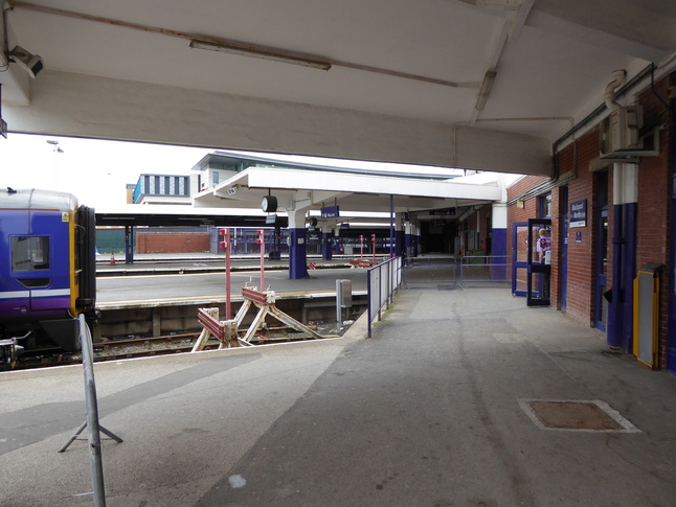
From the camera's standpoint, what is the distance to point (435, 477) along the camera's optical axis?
119 inches

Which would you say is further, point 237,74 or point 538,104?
point 538,104

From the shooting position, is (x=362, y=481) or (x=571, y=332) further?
(x=571, y=332)

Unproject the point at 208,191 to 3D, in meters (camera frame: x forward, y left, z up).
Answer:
(21.38, 6.69, 3.20)

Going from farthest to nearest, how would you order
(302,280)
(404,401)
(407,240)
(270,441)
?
(407,240)
(302,280)
(404,401)
(270,441)

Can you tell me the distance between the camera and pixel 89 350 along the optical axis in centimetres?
271

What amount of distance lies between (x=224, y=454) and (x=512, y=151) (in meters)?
6.96

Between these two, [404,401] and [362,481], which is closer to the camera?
[362,481]

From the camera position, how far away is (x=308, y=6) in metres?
3.62

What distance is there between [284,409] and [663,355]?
184 inches

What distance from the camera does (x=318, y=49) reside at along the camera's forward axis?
4375 millimetres

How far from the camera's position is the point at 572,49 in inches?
178

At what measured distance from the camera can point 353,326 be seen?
877cm

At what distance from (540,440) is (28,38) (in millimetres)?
6019

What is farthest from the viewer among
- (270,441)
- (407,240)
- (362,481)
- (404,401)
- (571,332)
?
(407,240)

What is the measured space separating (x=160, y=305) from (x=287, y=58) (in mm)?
10507

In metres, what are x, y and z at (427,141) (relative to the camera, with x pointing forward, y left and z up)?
(6.66, -1.44, 1.81)

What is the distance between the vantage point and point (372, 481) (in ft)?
9.83

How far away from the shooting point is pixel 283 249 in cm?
4609

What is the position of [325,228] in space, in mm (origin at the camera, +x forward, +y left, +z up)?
(36219, 1056, 2203)

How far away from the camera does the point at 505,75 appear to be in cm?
503

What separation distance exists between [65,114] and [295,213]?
589 inches

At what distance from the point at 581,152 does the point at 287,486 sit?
774cm
